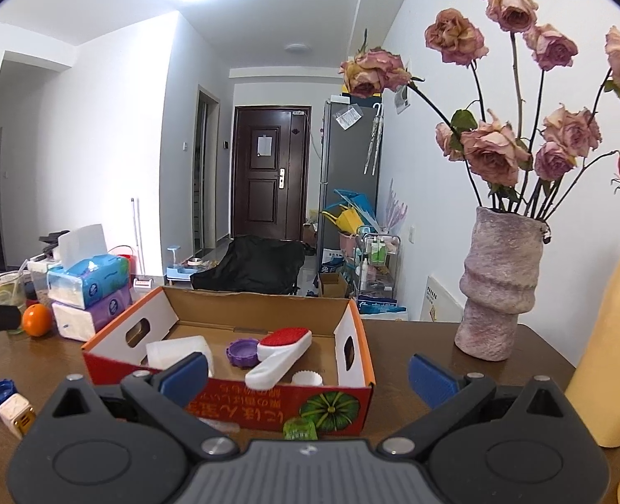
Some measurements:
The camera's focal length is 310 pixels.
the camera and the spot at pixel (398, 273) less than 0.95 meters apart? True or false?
False.
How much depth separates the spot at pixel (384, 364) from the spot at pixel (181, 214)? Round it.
2.6 meters.
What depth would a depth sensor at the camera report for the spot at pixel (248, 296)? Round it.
0.5 meters.
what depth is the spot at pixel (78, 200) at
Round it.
2.5 meters.
